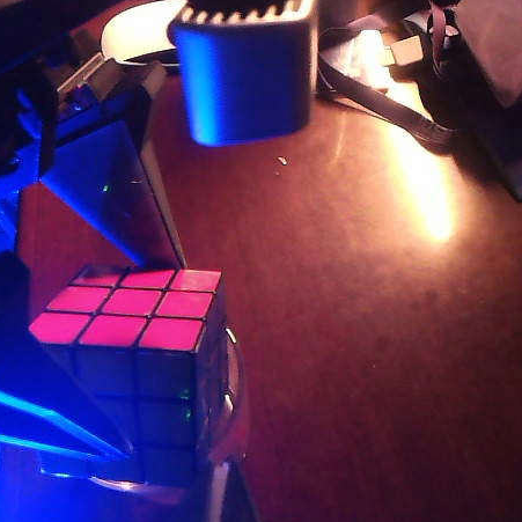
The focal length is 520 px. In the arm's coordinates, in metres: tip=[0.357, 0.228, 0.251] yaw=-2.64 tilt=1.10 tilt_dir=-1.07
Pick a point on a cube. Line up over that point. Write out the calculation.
Cube: pixel (142, 347)
Spot straight below the gripper: below the picture
Gap right in the picture ≈ -0.032 m
Gap up in the picture ≈ 0.045 m
Picture right, in the arm's axes = (cos(yaw), sin(yaw)) = (cos(-2.64), sin(-2.64)) = (-0.877, -0.481)
Picture up, in the arm's axes = (-sin(yaw), cos(yaw)) = (0.481, -0.877)
Move = gap right × picture right + gap up × picture up = -0.032 × (-0.877, -0.481) + 0.045 × (0.481, -0.877) = (0.050, -0.024) m
Target = tip + move = (0.357, 0.228) + (0.050, -0.024) = (0.407, 0.204) m
Length of the move = √(0.050² + (-0.024)²) = 0.055 m
Lined up already (within 0.02 m)? 0.055 ≥ 0.02, so no
